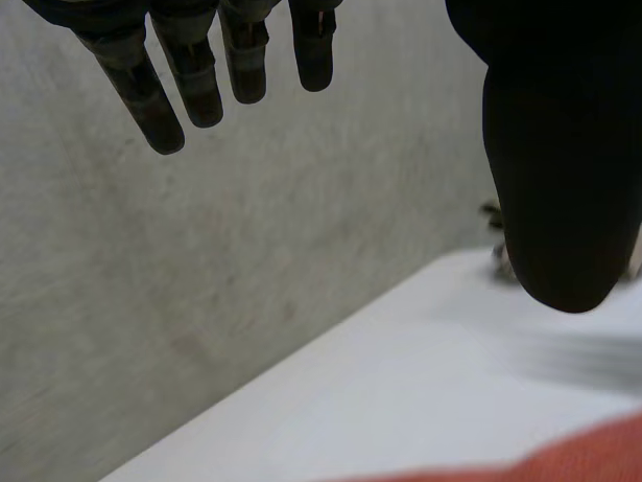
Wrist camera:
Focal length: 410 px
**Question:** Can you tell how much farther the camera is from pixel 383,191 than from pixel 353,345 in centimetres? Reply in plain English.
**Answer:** Looks like 23.9cm.

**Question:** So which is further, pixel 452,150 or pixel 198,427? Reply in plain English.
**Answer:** Pixel 452,150, by depth.

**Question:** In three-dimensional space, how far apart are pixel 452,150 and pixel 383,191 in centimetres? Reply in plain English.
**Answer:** Somewhere around 27.4cm.

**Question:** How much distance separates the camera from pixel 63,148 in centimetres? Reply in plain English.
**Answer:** Estimated at 57.2cm.

